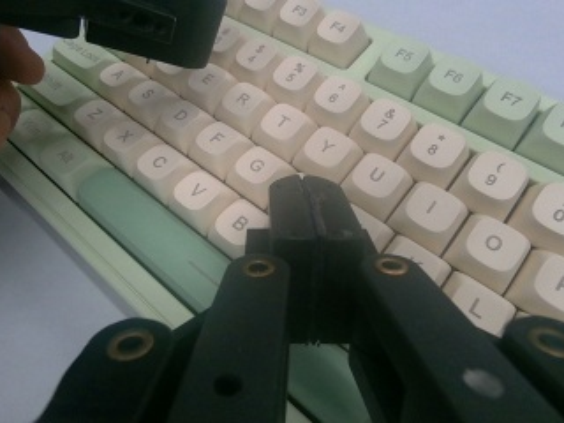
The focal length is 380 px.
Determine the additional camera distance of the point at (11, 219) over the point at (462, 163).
about 3.7 cm
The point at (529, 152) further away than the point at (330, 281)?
yes
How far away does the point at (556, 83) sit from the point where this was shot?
about 17.8 cm
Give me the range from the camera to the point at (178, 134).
about 13.6 cm
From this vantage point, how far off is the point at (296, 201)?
about 8.0 cm
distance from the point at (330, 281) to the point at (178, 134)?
about 8.9 cm
